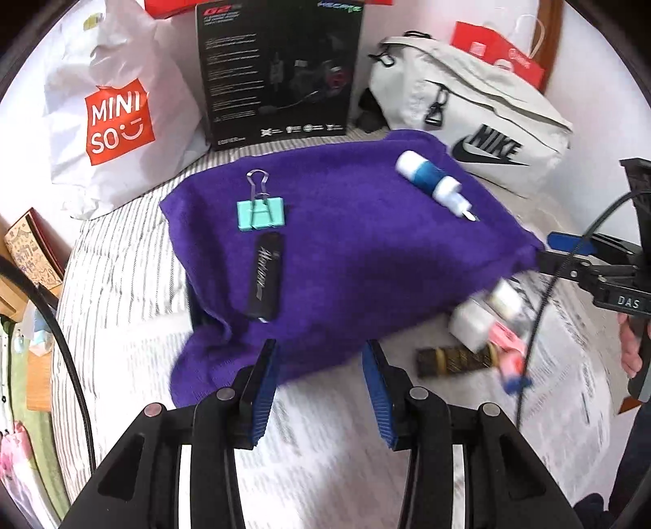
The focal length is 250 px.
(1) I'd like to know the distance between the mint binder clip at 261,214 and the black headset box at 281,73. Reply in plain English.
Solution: About 20.8cm apart.
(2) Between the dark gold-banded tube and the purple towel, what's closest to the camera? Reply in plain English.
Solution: It looks like the dark gold-banded tube is nearer.
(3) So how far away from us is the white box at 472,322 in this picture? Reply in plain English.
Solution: Depth: 15.9cm.
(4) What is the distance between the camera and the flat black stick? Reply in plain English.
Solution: I'd estimate 18.4cm.
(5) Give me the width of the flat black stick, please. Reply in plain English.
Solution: Best guess: 2.4cm.
